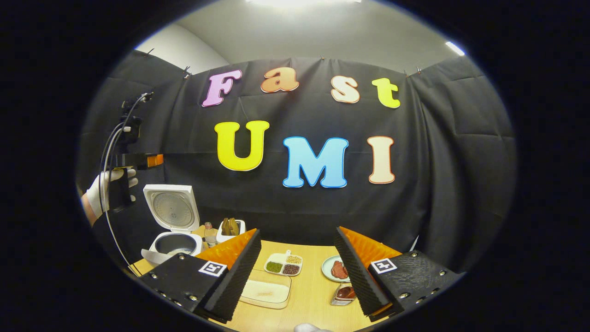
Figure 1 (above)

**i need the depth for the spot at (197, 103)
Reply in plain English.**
Maybe 752 mm.

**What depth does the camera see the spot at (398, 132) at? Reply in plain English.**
It's about 719 mm away.

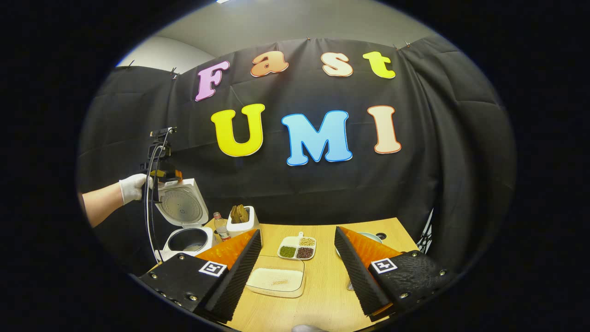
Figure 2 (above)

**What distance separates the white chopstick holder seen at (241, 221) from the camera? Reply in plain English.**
Approximately 545 mm.

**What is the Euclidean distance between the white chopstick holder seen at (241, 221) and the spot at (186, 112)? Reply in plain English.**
My estimate is 879 mm.

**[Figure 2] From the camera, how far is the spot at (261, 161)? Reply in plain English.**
Its depth is about 768 mm.

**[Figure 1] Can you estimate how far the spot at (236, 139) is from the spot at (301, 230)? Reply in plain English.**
About 692 mm, straight-line.

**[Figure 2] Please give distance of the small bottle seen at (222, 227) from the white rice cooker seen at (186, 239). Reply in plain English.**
About 196 mm apart.

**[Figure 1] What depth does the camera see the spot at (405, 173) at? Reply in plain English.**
Looks like 704 mm.

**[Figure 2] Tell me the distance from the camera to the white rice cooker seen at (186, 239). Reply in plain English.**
The white rice cooker seen at (186, 239) sits about 433 mm away.

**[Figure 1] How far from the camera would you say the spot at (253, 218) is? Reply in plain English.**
It's 788 mm away.

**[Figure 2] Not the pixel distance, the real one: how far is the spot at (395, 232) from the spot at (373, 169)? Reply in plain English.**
388 mm or so.

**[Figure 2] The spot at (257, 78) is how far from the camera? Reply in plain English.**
It's 673 mm away.

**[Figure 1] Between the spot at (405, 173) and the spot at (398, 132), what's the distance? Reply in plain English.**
About 286 mm, straight-line.

